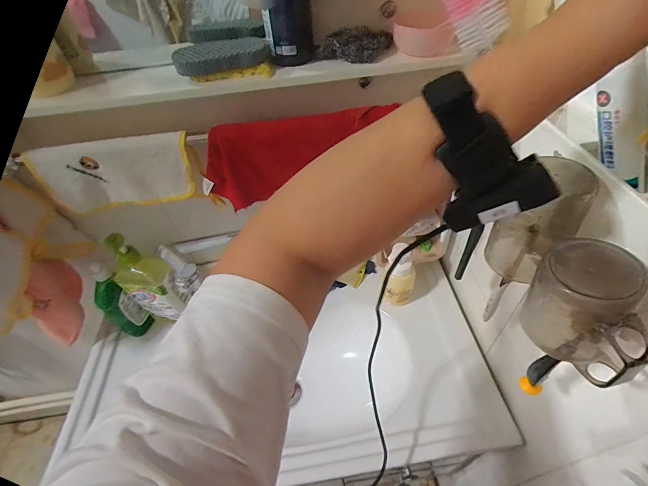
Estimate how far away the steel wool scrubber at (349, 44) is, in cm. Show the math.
Edges: (317, 46), (393, 46)
Actual span ≈ 10.0 cm
Apparent span = 393 - 317 = 76 px
Focal length ≈ 330 px
Depth = focal length * actual span / apparent span = 330 * 10.0 / 76 = 43.4 cm
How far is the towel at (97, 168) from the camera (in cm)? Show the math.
Edges: (38, 183), (190, 162)
Actual span ≈ 25.0 cm
Apparent span = sqrt((190 - 38)^2 + (183 - 162)^2) = 153 px
Depth = focal length * actual span / apparent span = 330 * 25.0 / 153 = 53.9 cm
